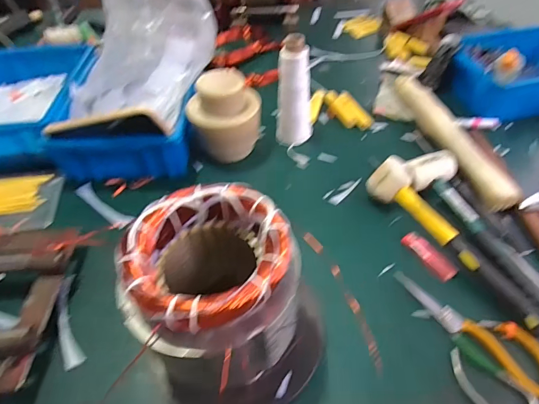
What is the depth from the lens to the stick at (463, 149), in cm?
63.6
